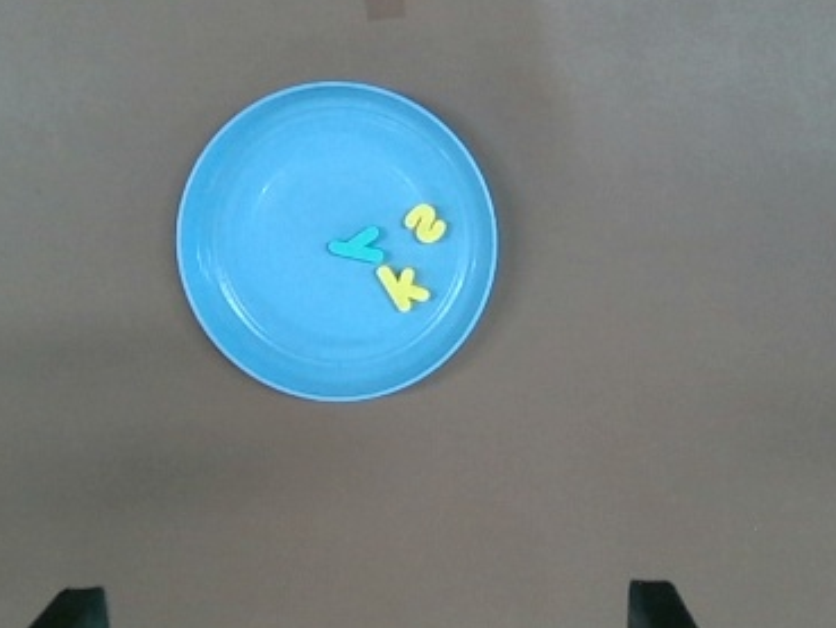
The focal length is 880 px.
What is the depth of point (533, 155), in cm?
56.1
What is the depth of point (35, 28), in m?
0.55
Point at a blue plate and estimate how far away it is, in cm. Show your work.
Pixel: (327, 162)
Opposite edges: (177, 241), (497, 241)
Span in the image = 497 - 177 = 320 px
Physical span ≈ 19.8 cm
Distance = focal length × physical span / span in the image = 880 × 19.8 / 320 = 54.5 cm
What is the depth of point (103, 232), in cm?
56.5
